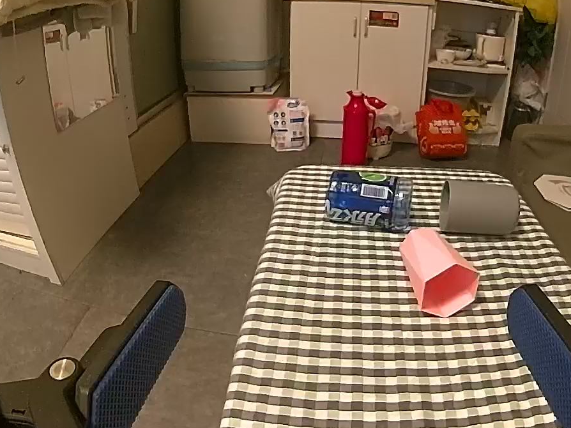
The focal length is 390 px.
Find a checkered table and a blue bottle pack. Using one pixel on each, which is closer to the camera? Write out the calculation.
Checkered table: pixel (392, 408), depth ~ 29.1 cm
Blue bottle pack: pixel (370, 200), depth ~ 50.3 cm
Compare the depths: 29.1 < 50.3
Answer: checkered table
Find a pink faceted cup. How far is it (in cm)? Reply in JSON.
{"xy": [440, 274], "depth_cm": 36.6}
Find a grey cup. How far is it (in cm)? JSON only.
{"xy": [478, 207], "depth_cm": 49.4}
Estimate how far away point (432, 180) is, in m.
0.663
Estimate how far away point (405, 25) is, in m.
1.860
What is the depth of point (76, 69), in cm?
105.3
